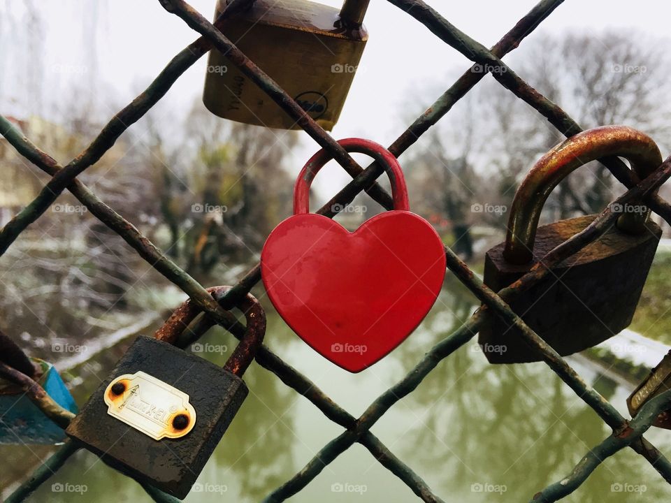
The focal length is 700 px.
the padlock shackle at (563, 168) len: 56 millimeters.
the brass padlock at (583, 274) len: 89 millimeters.
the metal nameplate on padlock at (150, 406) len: 28 millimeters.
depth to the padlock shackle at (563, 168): 224 millimeters.
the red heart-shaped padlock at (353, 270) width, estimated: 56 millimeters.
